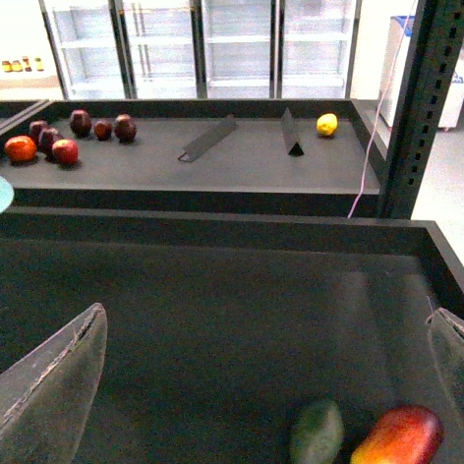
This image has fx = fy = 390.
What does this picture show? It shows a dark, mostly empty display surface with a few colourful rounded items on it, seen between two gripper fingers.
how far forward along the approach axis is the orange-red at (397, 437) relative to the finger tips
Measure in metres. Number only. 0.176
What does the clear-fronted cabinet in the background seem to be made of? Glass with a metal frame
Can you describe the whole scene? A gripper is held over a dark, tiered display with a large empty area. A dark green item and a red-orange one lie near the front, while red and dark red rounded items and a yellow one sit on the raised level behind. Empty shelves behind glass doors stand in the background.
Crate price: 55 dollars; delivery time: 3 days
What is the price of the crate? 55 dollars
